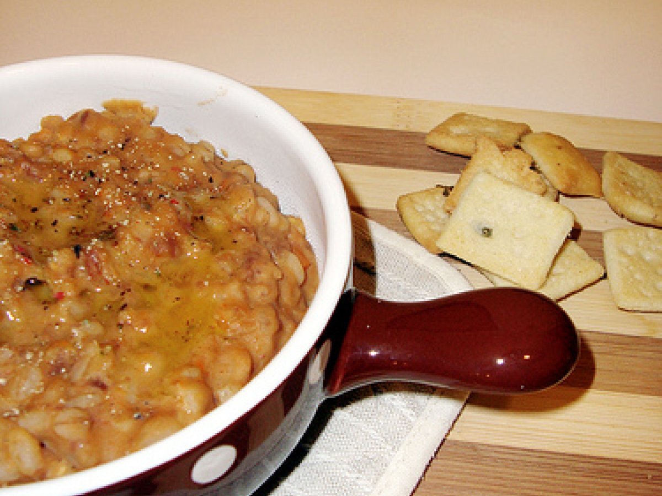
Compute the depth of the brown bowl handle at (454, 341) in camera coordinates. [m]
0.280
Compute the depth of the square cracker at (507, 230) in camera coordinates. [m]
0.397
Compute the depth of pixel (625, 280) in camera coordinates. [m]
0.384
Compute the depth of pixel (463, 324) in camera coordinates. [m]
0.281
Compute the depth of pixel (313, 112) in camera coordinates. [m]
0.438
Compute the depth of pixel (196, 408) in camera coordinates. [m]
0.265
